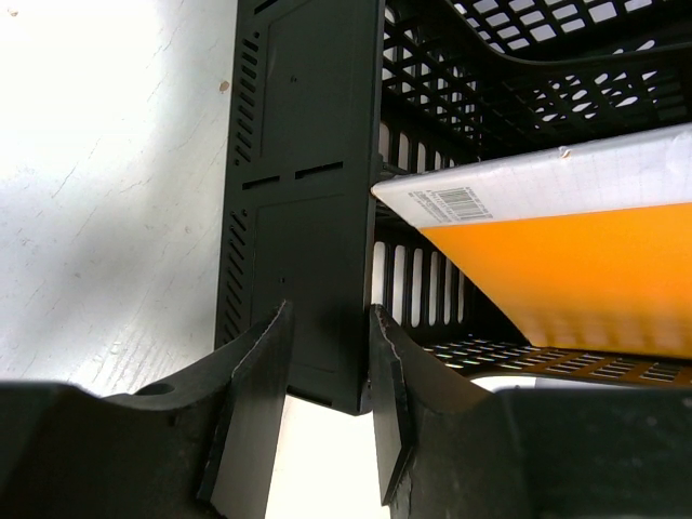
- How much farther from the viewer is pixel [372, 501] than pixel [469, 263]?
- around 98 millimetres
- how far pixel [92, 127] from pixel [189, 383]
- around 125 millimetres
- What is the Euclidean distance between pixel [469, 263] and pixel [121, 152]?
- around 148 millimetres
